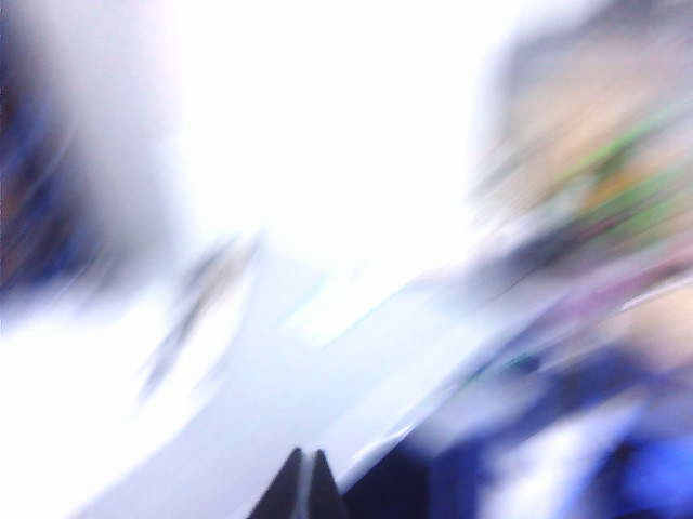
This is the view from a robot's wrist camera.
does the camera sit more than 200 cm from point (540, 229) Nope.
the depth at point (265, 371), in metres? It's about 0.347 m away.
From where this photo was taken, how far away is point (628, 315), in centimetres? 69.4 cm, roughly.
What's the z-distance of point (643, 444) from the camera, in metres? 0.629 m from the camera.
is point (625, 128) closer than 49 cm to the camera Nope.
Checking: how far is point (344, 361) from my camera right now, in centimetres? It's roughly 34.9 cm from the lens.
